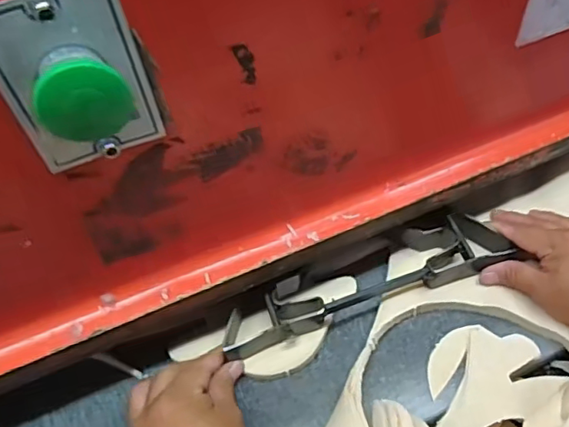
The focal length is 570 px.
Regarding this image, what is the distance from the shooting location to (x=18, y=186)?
31.8cm

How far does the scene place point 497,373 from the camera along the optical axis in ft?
1.429

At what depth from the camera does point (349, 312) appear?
0.493 m

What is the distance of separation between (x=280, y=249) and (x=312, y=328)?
8.2 cm

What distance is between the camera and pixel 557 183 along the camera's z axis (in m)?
0.542

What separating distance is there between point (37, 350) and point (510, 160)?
0.390 metres

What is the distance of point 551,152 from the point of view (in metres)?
0.491

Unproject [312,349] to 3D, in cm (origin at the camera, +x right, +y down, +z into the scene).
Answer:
(2.6, 11.6, 46.5)

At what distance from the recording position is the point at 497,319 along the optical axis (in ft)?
1.554

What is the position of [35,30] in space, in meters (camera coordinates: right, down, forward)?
(-0.098, -0.072, 0.260)

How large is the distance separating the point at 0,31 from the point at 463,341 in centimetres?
37.9

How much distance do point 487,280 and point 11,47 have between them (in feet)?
1.260

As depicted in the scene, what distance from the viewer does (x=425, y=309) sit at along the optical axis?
48.2 cm

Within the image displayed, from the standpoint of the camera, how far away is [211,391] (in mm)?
417

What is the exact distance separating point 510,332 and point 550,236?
3.59 inches

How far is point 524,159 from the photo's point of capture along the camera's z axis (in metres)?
0.478

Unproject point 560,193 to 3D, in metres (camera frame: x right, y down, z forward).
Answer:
(0.273, -0.019, 0.531)
